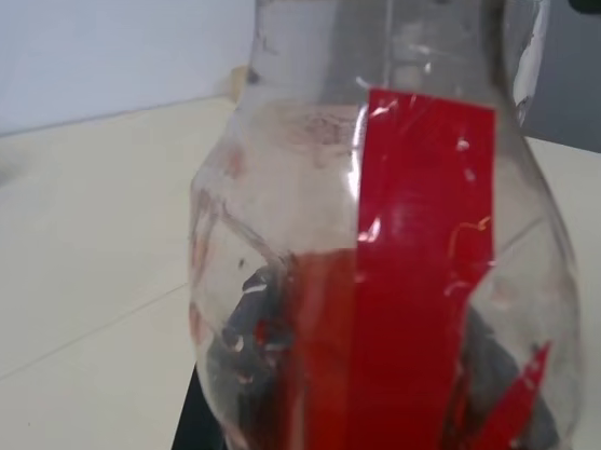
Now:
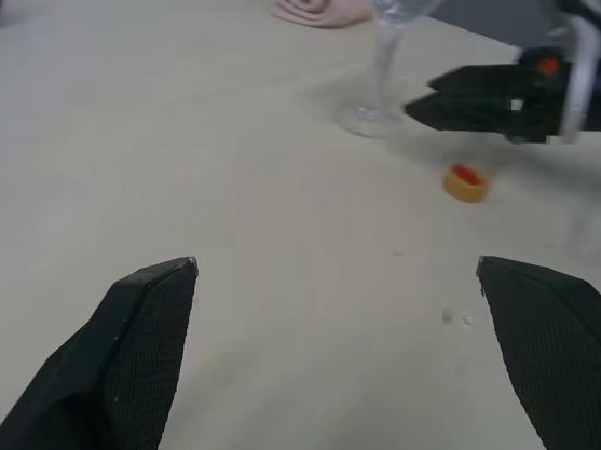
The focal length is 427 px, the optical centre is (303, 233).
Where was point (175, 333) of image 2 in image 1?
on the gripper
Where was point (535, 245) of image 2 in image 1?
out of view
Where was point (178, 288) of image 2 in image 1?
on the gripper
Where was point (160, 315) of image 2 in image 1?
on the gripper
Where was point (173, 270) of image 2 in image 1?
on the gripper
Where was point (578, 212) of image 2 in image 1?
out of view
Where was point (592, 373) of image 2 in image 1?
on the gripper
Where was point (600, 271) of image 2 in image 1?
out of view
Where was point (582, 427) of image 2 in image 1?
on the gripper
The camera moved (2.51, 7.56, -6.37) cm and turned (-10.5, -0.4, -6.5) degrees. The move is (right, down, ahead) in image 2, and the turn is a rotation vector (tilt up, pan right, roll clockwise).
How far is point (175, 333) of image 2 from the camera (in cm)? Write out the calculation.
In image 1: it moves with the camera, so can't triangulate
Estimated depth ≈ 8.7 cm
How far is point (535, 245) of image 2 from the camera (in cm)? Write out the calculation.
In image 1: out of view, so can't triangulate
Estimated depth ≈ 28.0 cm
